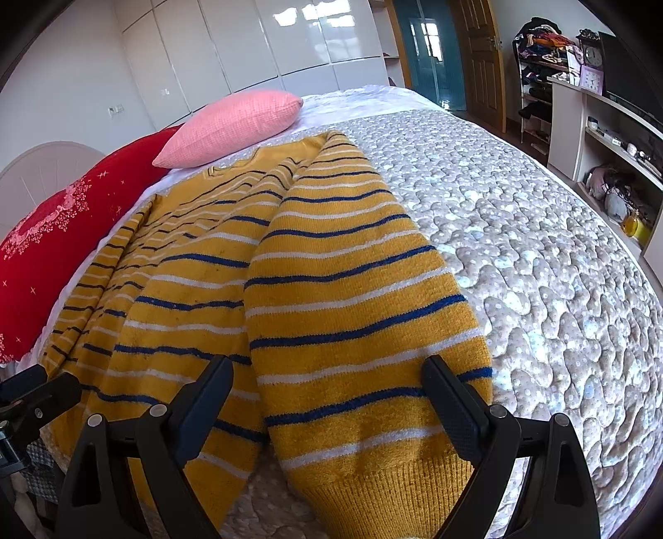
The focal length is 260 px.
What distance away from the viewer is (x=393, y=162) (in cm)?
27.1

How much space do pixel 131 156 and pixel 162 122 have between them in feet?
5.404

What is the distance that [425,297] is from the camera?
0.127 m

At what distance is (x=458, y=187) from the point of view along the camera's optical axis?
207mm

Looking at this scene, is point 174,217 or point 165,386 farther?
point 174,217

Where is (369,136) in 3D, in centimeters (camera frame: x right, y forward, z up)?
(6.9, 36.9, 24.8)

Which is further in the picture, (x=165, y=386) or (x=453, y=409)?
(x=165, y=386)

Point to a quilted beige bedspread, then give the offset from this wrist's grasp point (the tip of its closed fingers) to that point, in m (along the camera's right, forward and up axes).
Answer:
(538, 270), offset (0.138, -0.004, 0.047)

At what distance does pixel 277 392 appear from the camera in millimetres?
110

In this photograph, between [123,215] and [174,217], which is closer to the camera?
[174,217]

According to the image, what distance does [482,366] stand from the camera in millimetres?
94

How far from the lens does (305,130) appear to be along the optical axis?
0.504 meters

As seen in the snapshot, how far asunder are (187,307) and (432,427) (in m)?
0.168

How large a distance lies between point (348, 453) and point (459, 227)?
0.542 ft

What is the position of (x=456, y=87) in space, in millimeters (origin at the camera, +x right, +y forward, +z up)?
(1549, 2079, 2391)

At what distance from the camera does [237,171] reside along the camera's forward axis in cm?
38.2

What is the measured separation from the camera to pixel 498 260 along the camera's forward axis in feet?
0.452

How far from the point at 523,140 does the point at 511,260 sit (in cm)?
246.4
